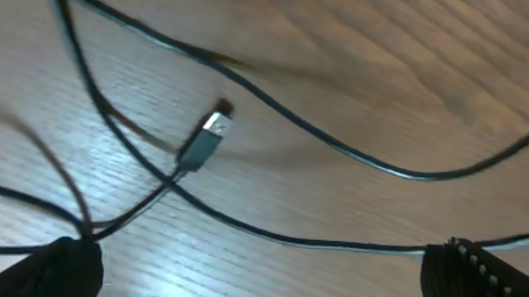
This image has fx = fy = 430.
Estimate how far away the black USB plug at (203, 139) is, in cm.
25.1
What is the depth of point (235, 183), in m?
0.263
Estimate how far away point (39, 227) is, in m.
0.257
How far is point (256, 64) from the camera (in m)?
0.246
